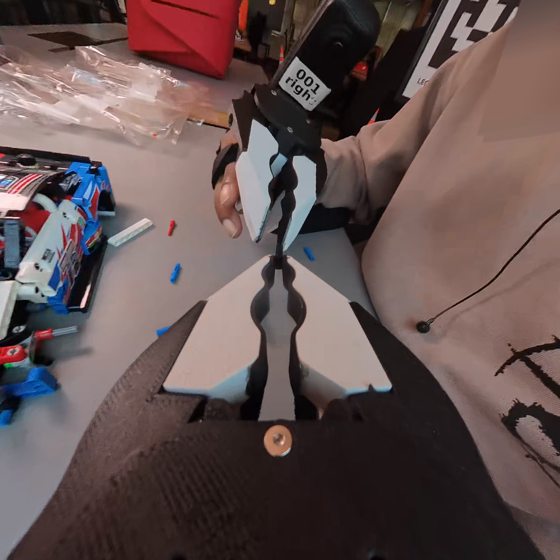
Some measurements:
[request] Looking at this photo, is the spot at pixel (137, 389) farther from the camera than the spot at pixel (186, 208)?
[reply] No.
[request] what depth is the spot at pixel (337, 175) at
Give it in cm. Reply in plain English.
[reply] Estimated at 35.4 cm.
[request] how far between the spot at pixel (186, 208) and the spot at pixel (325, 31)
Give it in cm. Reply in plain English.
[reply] It's about 24.6 cm.
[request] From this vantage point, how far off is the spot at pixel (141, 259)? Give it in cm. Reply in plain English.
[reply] Roughly 25.2 cm from the viewpoint.
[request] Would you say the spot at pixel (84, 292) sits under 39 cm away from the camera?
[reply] Yes.
